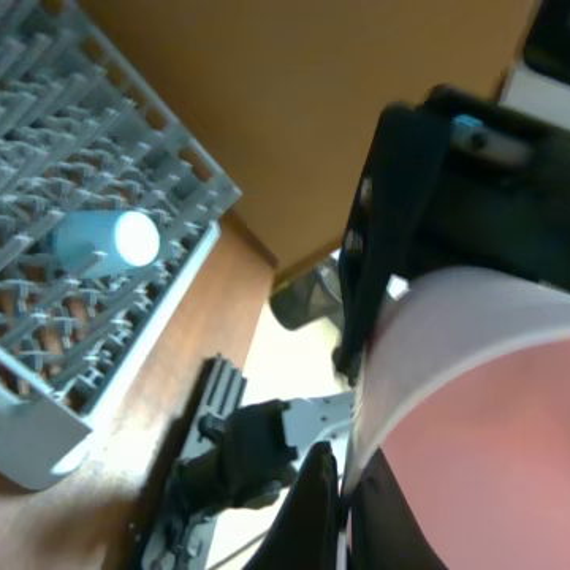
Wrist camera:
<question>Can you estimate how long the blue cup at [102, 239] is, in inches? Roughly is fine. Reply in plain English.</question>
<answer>From one end to the other, the blue cup at [102, 239] is roughly 5 in.</answer>
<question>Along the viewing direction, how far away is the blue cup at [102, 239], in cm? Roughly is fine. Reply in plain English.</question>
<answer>Looking through the camera, the blue cup at [102, 239] is about 51 cm away.</answer>
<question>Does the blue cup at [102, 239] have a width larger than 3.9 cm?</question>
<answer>Yep</answer>
